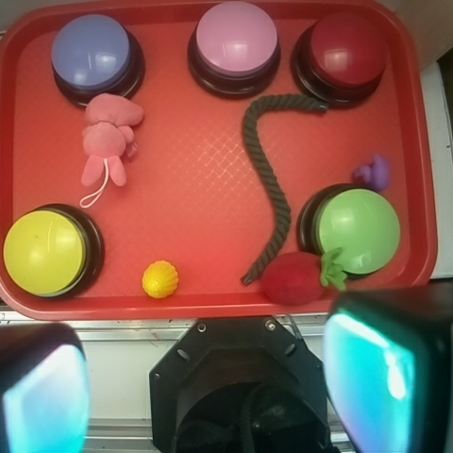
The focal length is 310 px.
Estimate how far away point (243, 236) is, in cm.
29.1
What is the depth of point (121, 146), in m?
0.266
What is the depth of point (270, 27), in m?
0.264
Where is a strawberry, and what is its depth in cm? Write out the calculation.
Position in the image: (294, 278)
Opposite edges: (288, 252), (294, 306)
Size in the image = √((294 − 288)² + (306 − 252)²) = 54 px
Real size ≈ 4.5 cm
Depth = focal length × real size ÷ size in the image = 310 × 4.5 ÷ 54 = 25.8 cm
